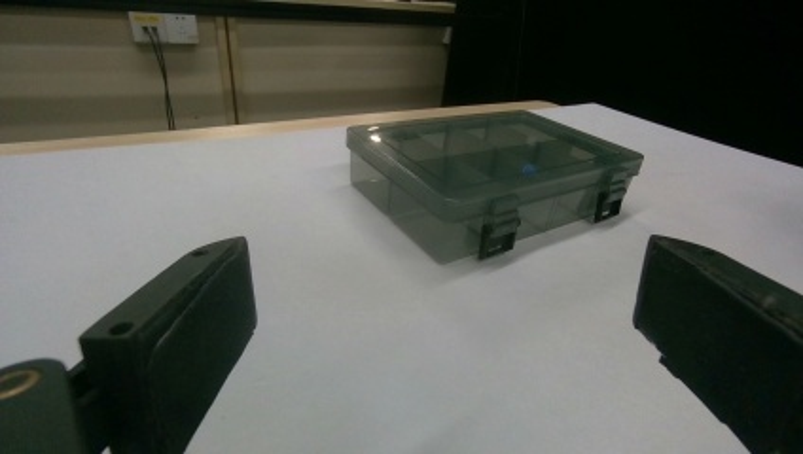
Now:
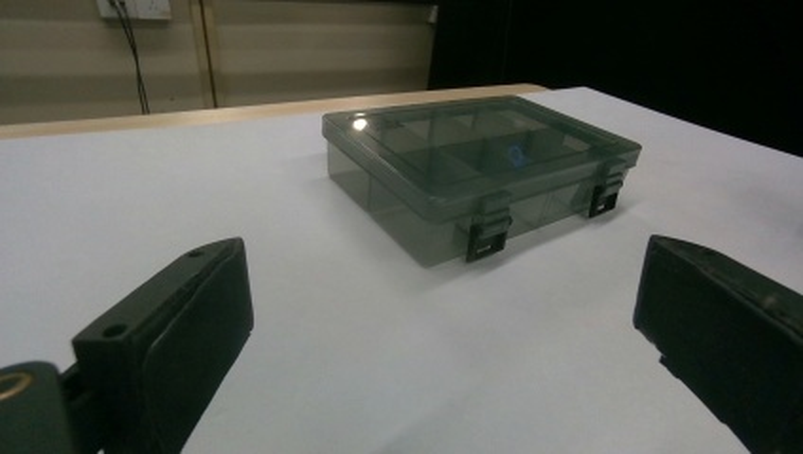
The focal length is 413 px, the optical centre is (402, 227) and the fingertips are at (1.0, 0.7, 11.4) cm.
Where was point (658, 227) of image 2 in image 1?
[660, 232]
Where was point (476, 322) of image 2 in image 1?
[487, 313]
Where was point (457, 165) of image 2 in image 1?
[470, 172]
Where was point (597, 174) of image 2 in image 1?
[601, 182]
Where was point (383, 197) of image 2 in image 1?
[402, 201]
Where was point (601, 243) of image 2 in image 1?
[605, 245]
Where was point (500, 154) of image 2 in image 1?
[510, 162]
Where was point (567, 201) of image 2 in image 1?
[573, 207]
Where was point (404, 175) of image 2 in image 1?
[421, 179]
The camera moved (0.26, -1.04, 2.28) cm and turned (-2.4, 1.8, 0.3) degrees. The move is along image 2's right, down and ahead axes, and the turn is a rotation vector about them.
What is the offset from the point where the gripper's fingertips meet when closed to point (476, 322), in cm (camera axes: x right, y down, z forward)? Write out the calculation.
Same point in image 1: (487, 313)
Lens distortion: small
With the camera's turn undone = (487, 313) rotated by (2.4, -1.8, -0.3) degrees = (473, 294)
Disparity in y = 294 − 322 = -28 px
Pixels from centre = 294 − 227 = 67 px
Depth = (focal length × move down − pixels from centre × move ahead) ÷ disparity = (413 × (-1.04) − 67 × 2.28) ÷ (-28) = (-429.52 − 152.76) ÷ (-28) = -582.28 ÷ (-28) = 20.8 cm
Right of the camera = (x − centre x) × depth ÷ focal length = (476 − 402) × 20.8 ÷ 413 = 3.7 cm
Down from the camera = (y − centre y) × depth ÷ focal length = (322 − 227) × 20.8 ÷ 413 = 4.8 cm
Offset = (right, down, depth) − fingertips = (3.7, 4.8, 20.8) − (1.0, 0.7, 11.4) = (2.7, 4.1, 9.4) cm
If I closed now, would that point be between the fingertips? no
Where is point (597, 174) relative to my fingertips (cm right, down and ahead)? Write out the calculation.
Same point in image 1: (601, 182)
Lens distortion: small
With the camera's turn undone = (601, 182) rotated by (2.4, -1.8, -0.3) degrees = (586, 164)
Disparity in x = 586 − 597 = -11 px
Pixels from centre = 586 − 402 = 184 px
Depth = (focal length × move right − pixels from centre × move ahead) ÷ disparity = (413 × 0.26 − 184 × 2.28) ÷ (-11) = (107.38 − 419.52) ÷ (-11) = -312.14 ÷ (-11) = 28.4 cm
Right of the camera = (x − centre x) × depth ÷ focal length = (597 − 402) × 28.4 ÷ 413 = 13.4 cm
Down from the camera = (y − centre y) × depth ÷ focal length = (174 − 227) × 28.4 ÷ 413 = -3.6 cm
Offset = (right, down, depth) − fingertips = (13.4, -3.6, 28.4) − (1.0, 0.7, 11.4) = (12.4, -4.3, 17.0) cm
If I closed now, would that point be between the fingertips? no
